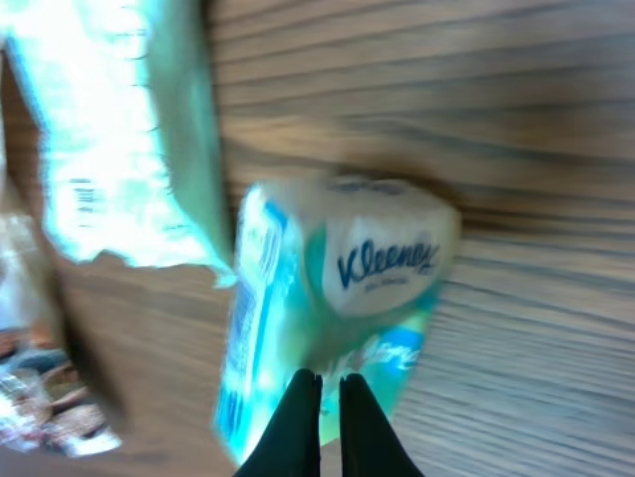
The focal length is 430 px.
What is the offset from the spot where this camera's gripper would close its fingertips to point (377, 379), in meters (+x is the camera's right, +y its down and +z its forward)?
(0.010, 0.002, 0.015)

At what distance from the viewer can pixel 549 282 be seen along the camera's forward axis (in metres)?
0.114

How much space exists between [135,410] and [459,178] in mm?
198

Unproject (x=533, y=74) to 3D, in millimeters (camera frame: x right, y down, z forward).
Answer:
(54, -41, 102)

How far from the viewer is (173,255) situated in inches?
5.84

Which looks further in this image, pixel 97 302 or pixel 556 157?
pixel 97 302

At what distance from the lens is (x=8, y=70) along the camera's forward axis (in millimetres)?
193

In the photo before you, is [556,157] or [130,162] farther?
[130,162]

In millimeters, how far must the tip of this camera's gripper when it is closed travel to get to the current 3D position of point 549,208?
71

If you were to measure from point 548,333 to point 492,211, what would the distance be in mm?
38

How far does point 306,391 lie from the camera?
0.268ft

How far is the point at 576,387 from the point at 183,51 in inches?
5.93

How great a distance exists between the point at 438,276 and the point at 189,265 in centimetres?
10.2

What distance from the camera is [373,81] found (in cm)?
12.1

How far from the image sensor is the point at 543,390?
0.401ft

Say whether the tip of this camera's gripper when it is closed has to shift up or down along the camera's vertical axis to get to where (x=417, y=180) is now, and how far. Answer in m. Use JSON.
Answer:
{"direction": "up", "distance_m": 0.051}

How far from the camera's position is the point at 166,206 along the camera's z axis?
0.134 meters

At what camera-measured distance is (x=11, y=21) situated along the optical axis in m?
0.146

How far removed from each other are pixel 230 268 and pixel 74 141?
0.072m

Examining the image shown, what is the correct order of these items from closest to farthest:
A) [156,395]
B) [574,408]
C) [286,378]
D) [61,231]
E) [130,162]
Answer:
1. [286,378]
2. [574,408]
3. [130,162]
4. [61,231]
5. [156,395]

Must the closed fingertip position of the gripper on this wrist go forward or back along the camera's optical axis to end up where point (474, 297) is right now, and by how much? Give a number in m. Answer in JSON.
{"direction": "forward", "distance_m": 0.030}

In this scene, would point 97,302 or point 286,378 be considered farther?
point 97,302

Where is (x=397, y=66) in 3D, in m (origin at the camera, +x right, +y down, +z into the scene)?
(0.022, -0.047, 0.117)

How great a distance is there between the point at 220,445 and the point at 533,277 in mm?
158

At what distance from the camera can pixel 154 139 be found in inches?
5.00

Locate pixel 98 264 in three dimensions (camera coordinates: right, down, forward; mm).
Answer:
(-101, 12, 203)

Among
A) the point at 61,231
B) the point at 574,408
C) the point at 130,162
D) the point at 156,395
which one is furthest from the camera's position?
the point at 156,395
